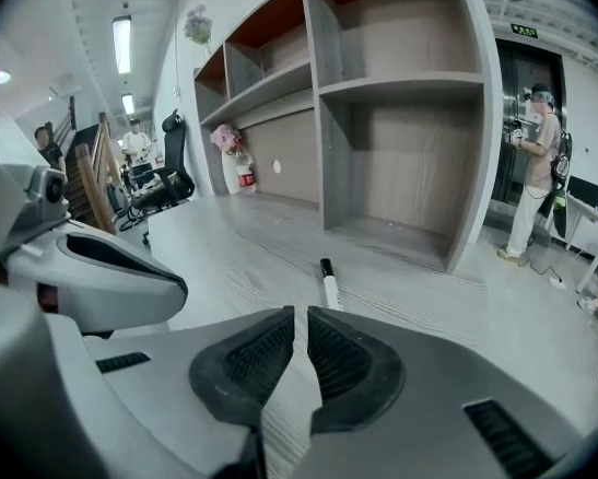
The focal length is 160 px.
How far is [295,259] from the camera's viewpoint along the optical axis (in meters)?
0.279

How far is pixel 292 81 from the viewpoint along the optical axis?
272mm

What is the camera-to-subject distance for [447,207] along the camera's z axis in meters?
0.262

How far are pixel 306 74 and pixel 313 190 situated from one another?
313 millimetres

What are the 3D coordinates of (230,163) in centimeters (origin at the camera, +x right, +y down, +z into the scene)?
(-30.1, -32.8, 63.9)

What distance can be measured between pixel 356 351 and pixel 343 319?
2.7cm

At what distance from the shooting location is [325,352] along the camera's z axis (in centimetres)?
8.8

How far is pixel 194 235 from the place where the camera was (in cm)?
38.7

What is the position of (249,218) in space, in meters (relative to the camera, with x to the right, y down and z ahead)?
(-0.138, -0.059, 0.448)

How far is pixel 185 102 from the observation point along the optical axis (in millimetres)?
945

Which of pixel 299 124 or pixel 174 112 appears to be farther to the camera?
pixel 174 112

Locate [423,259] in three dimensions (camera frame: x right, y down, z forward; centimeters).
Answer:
(21.0, 3.7, 24.1)

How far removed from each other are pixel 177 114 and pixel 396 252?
6.807 feet

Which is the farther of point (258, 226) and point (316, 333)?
point (258, 226)

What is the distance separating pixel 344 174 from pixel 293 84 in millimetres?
250

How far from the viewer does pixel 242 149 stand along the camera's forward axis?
60.2 centimetres

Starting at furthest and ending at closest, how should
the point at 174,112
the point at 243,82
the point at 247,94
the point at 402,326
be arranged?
1. the point at 174,112
2. the point at 243,82
3. the point at 247,94
4. the point at 402,326

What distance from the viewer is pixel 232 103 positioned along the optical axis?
36.3cm

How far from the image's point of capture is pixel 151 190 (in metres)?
1.020

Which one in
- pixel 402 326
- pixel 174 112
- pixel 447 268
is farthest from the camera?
pixel 174 112

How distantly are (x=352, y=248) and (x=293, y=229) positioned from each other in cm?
14.2

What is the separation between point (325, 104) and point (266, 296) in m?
0.331

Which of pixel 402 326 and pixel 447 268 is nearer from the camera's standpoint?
pixel 402 326
